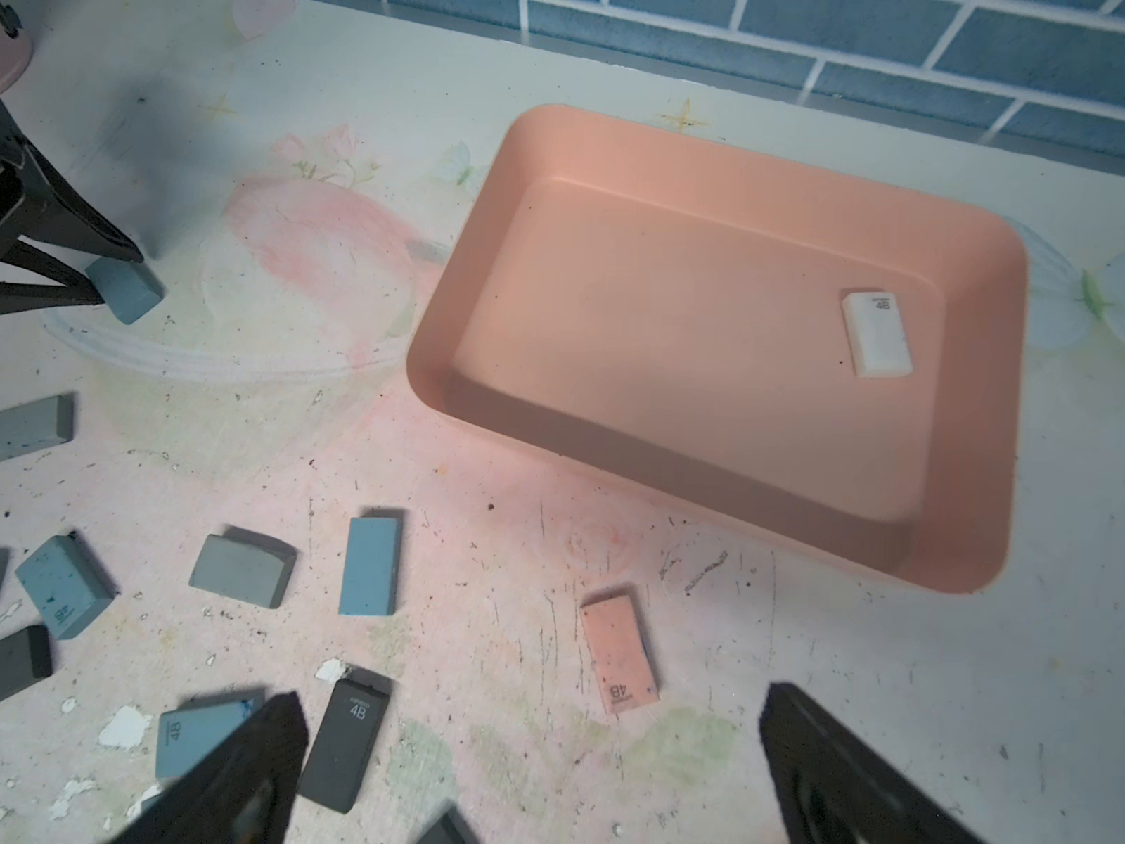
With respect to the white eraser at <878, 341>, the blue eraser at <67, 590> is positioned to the left in the frame.
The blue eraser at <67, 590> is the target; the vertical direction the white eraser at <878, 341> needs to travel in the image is down.
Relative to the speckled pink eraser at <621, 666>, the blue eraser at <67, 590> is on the left in the image.
